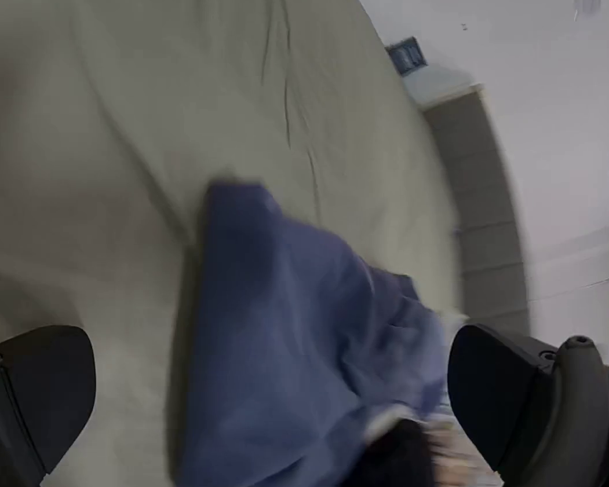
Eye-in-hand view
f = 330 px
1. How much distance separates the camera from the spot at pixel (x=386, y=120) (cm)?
61.1 cm
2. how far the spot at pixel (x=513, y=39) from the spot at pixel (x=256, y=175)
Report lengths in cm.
152.5 cm
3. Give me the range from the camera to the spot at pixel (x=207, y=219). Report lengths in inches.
6.2 in
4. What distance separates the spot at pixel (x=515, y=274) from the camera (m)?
1.027 m
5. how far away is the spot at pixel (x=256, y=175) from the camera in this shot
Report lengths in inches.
7.8 in
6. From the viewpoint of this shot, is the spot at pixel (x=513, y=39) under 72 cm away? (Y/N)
N
